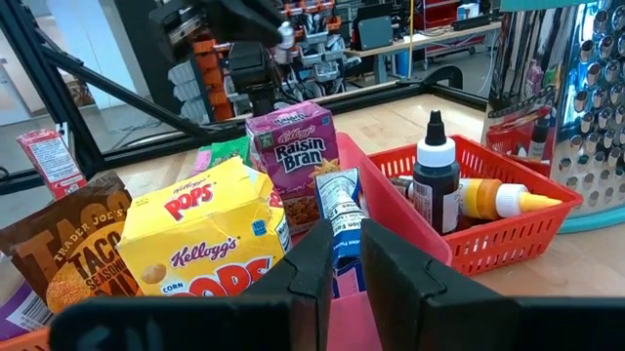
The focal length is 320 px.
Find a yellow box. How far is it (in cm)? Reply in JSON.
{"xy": [207, 238], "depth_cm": 13.6}
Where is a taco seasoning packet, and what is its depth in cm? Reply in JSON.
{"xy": [60, 243], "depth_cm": 17.9}
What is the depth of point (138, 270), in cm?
13.5
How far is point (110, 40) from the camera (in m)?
3.376
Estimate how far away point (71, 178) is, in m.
0.432
